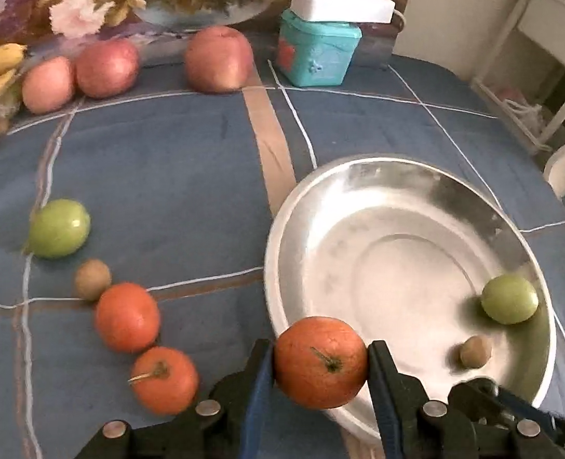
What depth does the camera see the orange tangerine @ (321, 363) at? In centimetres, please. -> approximately 9.7 cm
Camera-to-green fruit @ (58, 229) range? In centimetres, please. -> approximately 17.2 cm
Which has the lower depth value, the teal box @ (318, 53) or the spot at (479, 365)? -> the spot at (479, 365)
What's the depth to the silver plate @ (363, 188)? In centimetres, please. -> approximately 24.6 cm
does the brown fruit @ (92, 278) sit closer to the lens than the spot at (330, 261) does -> yes
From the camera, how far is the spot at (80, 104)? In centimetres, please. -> approximately 28.6 cm
